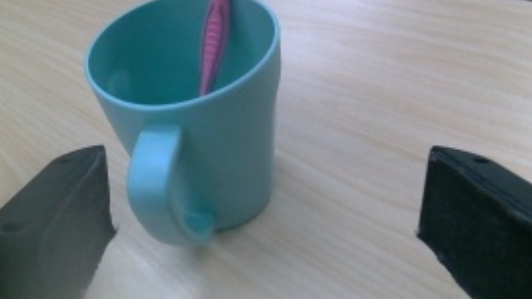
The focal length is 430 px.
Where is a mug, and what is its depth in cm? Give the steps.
Location: (197, 138)
Edge pixels: (121, 141), (277, 88)
Apparent span = sqrt((277 - 121)^2 + (141 - 88)^2) = 165 px
Physical span: about 7.1 cm
Distance from the camera = focal length * physical span / apparent span = 430 * 7.1 / 165 = 18.5 cm
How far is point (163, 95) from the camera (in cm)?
24.2
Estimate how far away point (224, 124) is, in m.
0.170
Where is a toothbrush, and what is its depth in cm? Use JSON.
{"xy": [216, 20], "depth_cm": 20.7}
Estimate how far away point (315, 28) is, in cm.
35.5
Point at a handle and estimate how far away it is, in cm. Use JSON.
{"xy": [179, 227], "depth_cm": 16.5}
